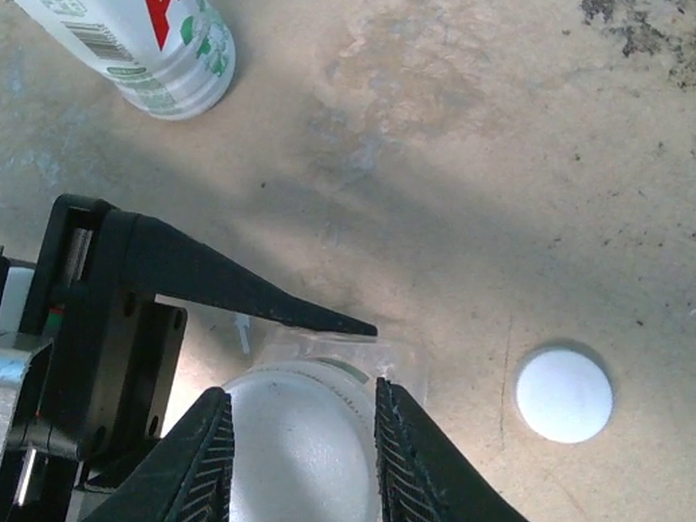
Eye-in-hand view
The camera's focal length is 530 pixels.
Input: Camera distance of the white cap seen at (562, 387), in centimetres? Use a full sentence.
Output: The white cap seen at (562, 387) lies at roughly 22.6 cm from the camera.
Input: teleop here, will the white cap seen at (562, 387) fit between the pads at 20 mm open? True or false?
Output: False
